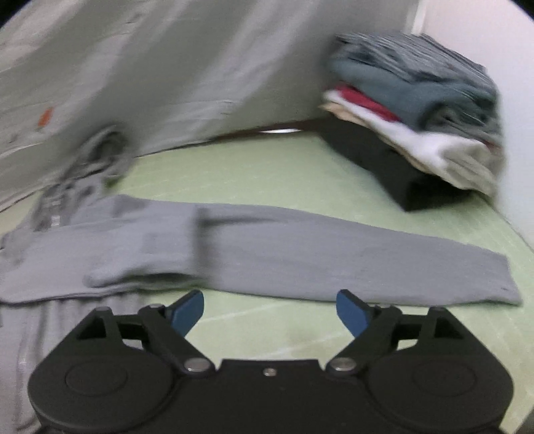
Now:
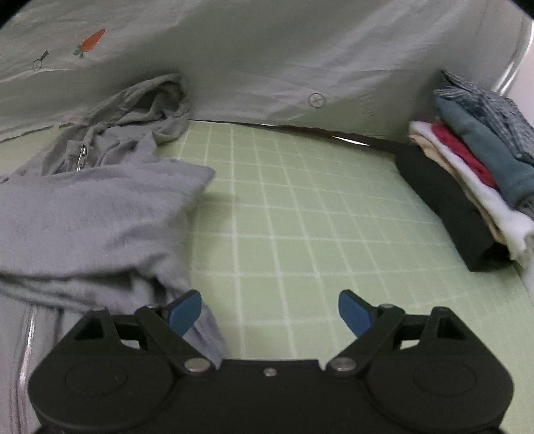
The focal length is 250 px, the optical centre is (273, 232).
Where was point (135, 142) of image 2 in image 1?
[90, 187]
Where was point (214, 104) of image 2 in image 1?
[151, 139]
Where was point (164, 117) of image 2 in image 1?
[114, 161]
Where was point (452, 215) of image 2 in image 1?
[372, 163]
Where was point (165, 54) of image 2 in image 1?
[100, 112]
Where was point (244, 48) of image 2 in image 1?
[157, 87]
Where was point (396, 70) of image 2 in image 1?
[287, 55]
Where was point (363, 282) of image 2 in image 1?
[261, 242]
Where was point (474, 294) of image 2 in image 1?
[411, 231]
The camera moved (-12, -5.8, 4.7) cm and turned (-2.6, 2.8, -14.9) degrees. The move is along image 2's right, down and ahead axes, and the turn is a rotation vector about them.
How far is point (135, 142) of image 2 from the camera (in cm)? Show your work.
Match in image 1: (90, 187)
Lens distortion: too large to triangulate
Depth ≈ 28.9 cm
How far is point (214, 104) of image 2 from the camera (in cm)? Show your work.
Match in image 1: (151, 139)
Lens distortion: too large to triangulate
Depth ≈ 40.8 cm
